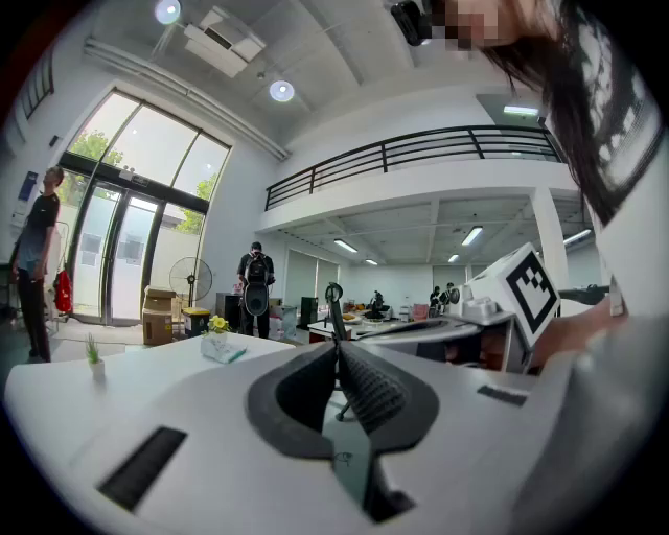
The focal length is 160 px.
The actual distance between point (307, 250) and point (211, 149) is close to 4.04 meters.
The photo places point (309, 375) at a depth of 0.08 meters.
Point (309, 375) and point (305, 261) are 5.38 meters apart.
